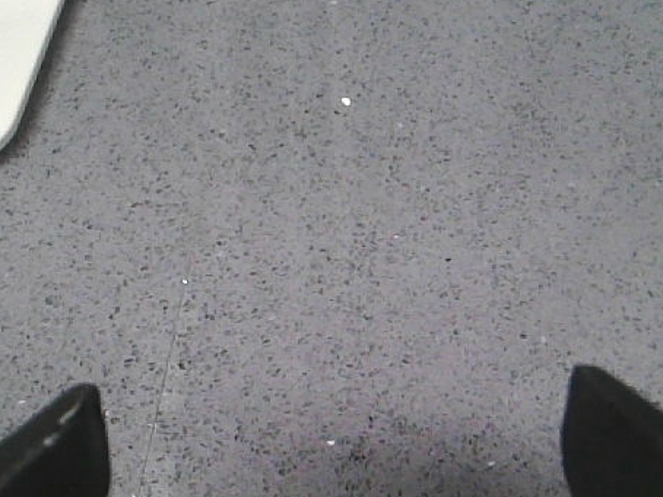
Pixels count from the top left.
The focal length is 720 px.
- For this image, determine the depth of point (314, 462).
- 0.29 metres.
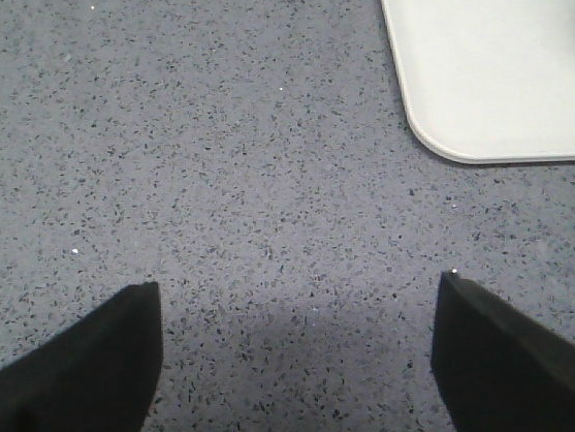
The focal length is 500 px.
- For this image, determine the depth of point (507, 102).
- 0.30 metres.
